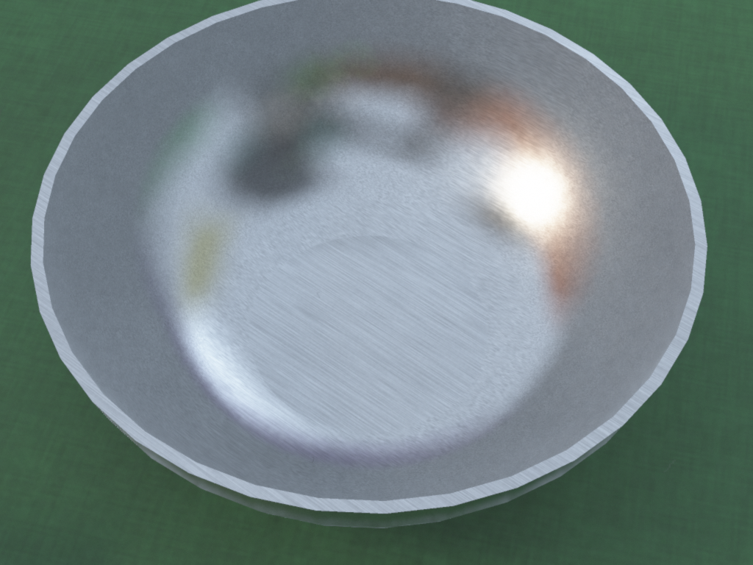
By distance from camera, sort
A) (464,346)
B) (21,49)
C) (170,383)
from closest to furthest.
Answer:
(170,383), (464,346), (21,49)

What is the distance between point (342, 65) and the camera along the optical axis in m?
0.389

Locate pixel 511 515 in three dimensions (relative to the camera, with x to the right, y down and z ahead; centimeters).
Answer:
(3.6, 6.2, 34.0)

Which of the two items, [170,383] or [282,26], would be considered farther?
[282,26]

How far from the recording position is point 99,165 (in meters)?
0.353

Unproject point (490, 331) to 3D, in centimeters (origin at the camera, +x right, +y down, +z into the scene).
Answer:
(3.3, 1.4, 37.0)

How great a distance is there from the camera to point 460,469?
0.333 m

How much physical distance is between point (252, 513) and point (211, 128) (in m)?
0.116

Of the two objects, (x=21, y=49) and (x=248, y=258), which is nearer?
(x=248, y=258)

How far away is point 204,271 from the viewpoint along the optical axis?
1.233 feet

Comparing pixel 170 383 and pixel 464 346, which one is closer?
pixel 170 383

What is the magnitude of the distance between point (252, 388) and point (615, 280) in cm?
10.5

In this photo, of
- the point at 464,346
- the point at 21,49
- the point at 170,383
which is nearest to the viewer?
the point at 170,383

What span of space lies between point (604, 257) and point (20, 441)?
6.67 inches

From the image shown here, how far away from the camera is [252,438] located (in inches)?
13.53

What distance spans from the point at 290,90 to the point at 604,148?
3.79 inches

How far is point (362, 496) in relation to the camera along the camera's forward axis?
1.062 ft

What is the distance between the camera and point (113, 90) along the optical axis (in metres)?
0.352

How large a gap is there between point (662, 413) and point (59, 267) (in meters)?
0.169

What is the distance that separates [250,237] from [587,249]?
10.0 cm

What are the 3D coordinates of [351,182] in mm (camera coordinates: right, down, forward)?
(-8, -31, 396)

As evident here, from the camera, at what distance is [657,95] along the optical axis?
43.4 centimetres

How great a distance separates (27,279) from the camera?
385mm
